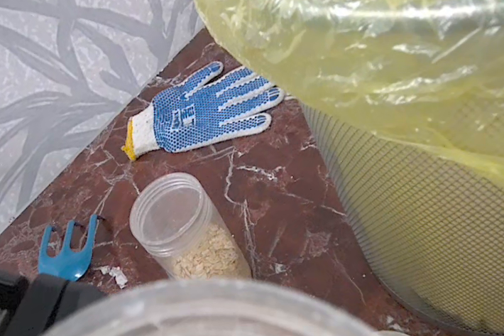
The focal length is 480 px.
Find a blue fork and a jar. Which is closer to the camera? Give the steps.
Blue fork: at (72, 261), depth ≈ 54.1 cm
Jar: at (186, 252), depth ≈ 37.4 cm
Comparison: 37.4 < 54.1
Answer: jar
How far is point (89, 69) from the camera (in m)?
0.738
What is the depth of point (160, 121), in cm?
62.8
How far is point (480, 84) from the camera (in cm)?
14.6
